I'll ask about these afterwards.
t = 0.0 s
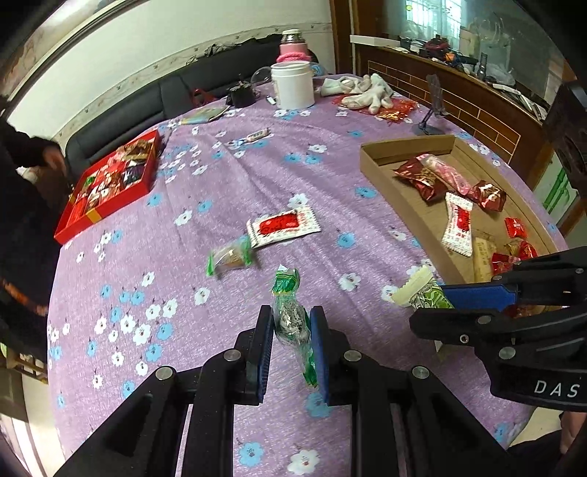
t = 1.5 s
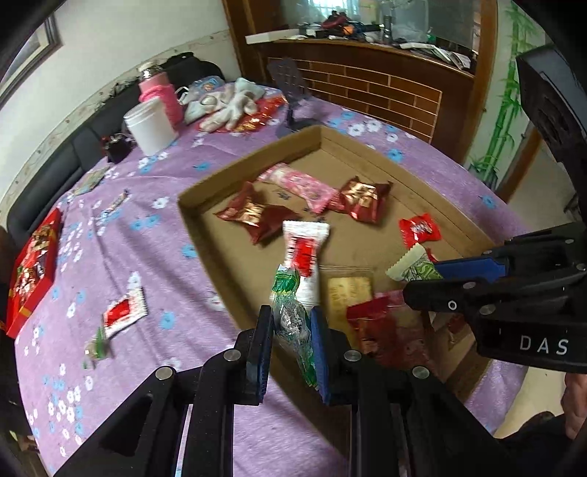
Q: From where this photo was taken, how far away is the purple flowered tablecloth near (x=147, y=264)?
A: 22.2 cm or so.
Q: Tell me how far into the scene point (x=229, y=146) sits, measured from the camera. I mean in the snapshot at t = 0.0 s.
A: The camera is 35.4 cm from point (x=229, y=146).
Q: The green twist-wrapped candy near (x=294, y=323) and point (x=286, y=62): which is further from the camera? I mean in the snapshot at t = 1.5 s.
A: Point (x=286, y=62) is further away.
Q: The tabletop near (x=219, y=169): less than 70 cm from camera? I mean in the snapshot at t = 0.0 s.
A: yes
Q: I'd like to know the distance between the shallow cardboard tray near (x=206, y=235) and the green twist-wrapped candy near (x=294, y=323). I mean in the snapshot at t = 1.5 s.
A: Best guess: 16.1 cm.
